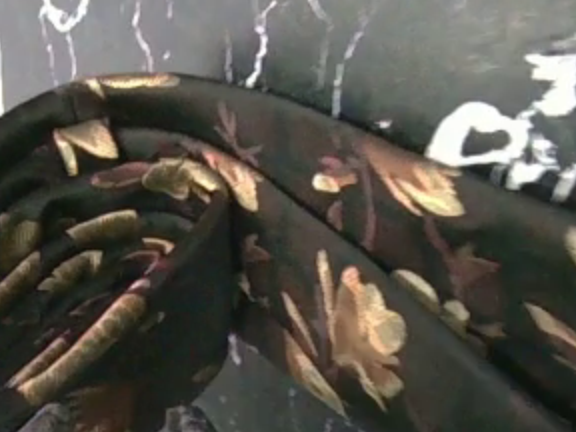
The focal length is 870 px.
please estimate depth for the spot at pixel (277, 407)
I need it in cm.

About 22.9 cm

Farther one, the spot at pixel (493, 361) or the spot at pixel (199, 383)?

The spot at pixel (199, 383)

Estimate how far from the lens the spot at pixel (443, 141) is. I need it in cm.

About 16.3 cm

